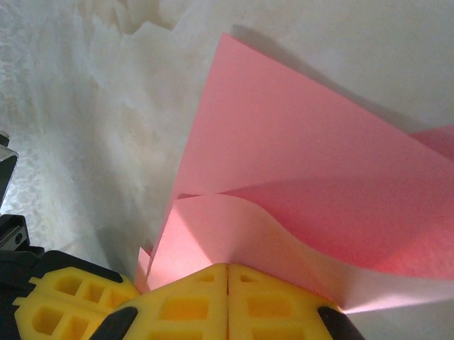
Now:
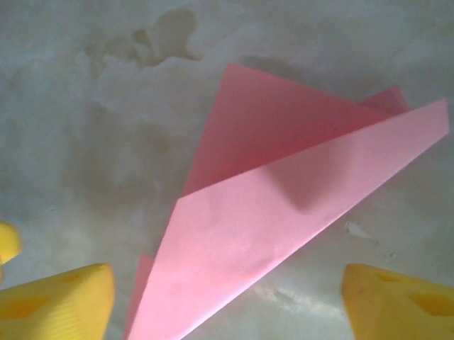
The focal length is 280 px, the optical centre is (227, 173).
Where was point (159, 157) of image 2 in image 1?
[139, 151]
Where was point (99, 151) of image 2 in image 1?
[96, 130]
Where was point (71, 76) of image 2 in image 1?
[72, 40]
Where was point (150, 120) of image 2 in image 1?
[130, 105]
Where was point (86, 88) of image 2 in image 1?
[83, 57]
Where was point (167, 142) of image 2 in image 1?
[145, 135]
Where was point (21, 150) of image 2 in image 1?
[51, 115]
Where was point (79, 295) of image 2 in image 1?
on the gripper
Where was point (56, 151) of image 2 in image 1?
[70, 122]
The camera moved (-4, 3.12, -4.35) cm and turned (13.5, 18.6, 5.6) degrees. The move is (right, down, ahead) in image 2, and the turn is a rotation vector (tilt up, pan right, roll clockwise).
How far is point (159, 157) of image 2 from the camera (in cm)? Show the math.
Match in image 1: (139, 151)
Lens distortion: small
Without the rotation = (139, 151) rotated by (-13.5, -18.6, -5.6) degrees = (22, 236)
Parallax in x = 22 - 159 = -137 px
Pixels from centre = 22 - 227 = -205 px
Depth = (focal length × move right - pixels from centre × move ahead) / parallax = (280 × (-4) - (-205) × (-4.35)) / (-137) = (-1120 - 891.75) / (-137) = -2011.75 / (-137) = 14.7 cm
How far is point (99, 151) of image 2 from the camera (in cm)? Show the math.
Match in image 1: (96, 130)
Lens distortion: small
Without the rotation = (96, 130) rotated by (-13.5, -18.6, -5.6) degrees = (-41, 216)
Parallax in x = -41 - 99 = -140 px
Pixels from centre = -41 - 227 = -268 px
Depth = (focal length × move right - pixels from centre × move ahead) / parallax = (280 × (-4) - (-268) × (-4.35)) / (-140) = (-1120 - 1165.8) / (-140) = -2285.8 / (-140) = 16.3 cm
